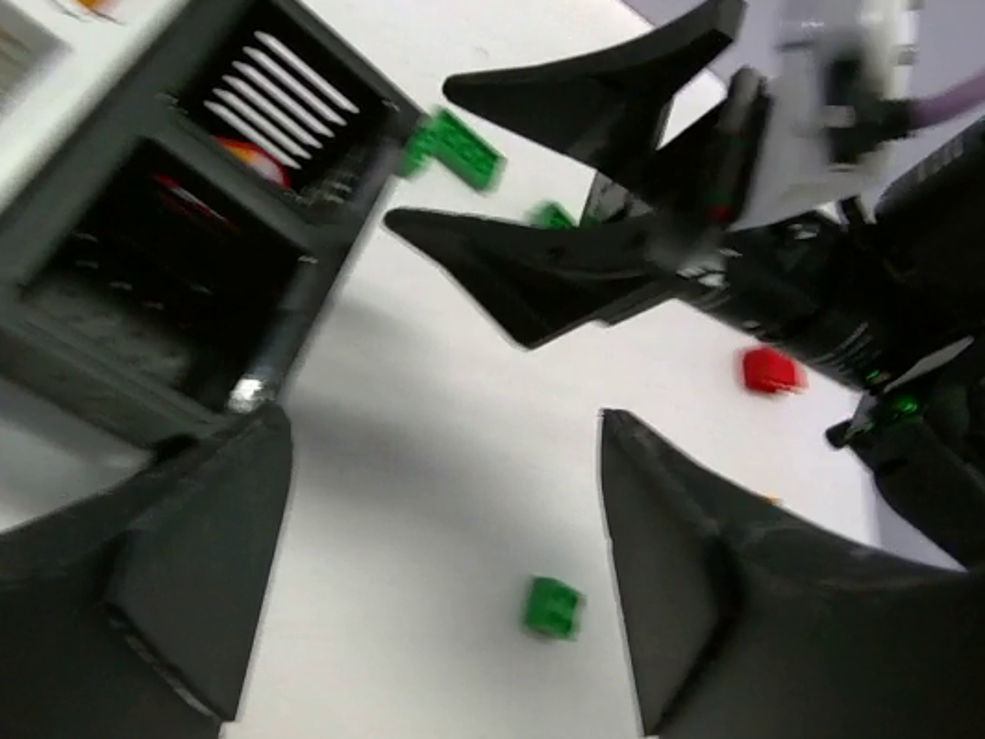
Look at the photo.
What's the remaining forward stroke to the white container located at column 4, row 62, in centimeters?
16.7
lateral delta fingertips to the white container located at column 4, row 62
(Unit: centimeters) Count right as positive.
-16.9
